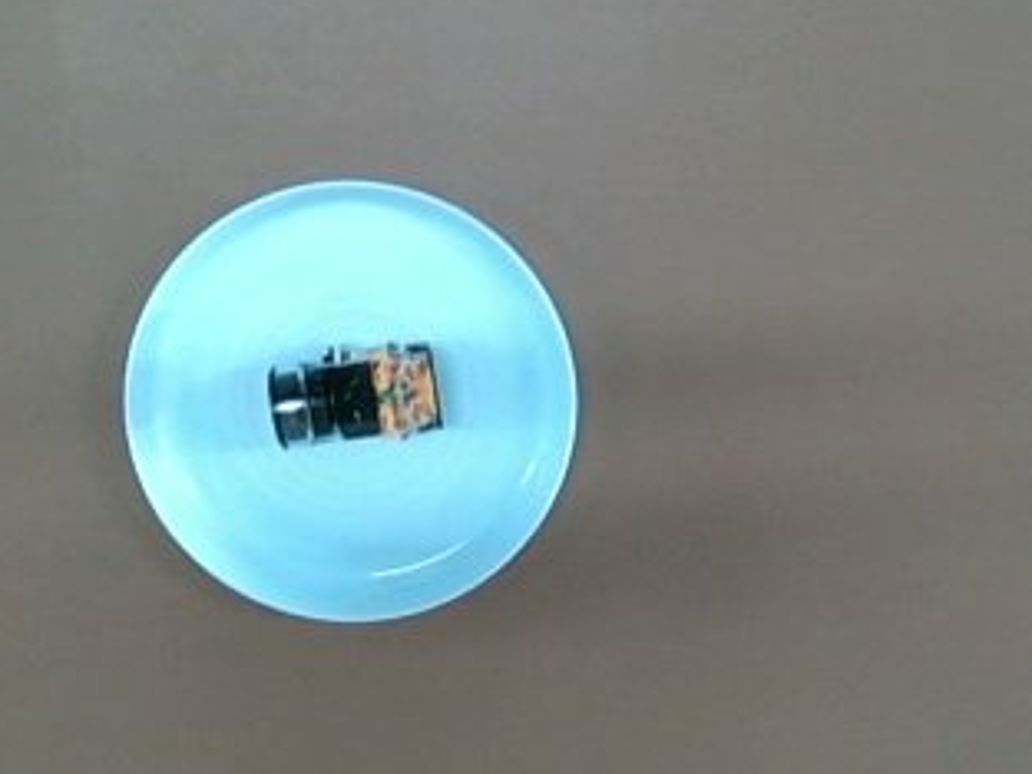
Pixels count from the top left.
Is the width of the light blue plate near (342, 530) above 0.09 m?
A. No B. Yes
B
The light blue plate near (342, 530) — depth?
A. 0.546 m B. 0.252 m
A
